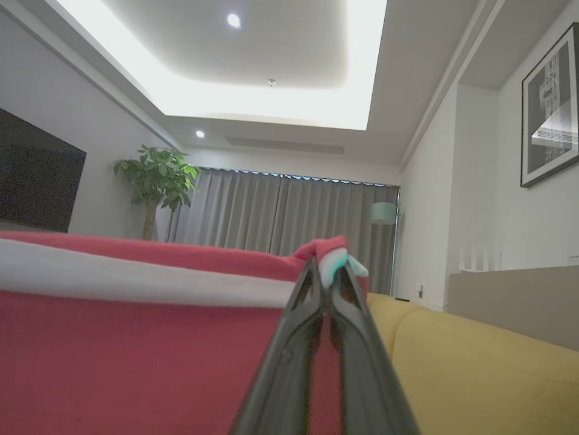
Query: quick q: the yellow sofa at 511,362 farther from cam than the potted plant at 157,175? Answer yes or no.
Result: no
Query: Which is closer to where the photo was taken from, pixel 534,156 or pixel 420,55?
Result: That's pixel 534,156.
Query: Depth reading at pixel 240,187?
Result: Pixel 240,187 sits about 4.11 metres away.
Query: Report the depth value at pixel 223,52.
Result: Pixel 223,52 sits about 2.71 metres away.
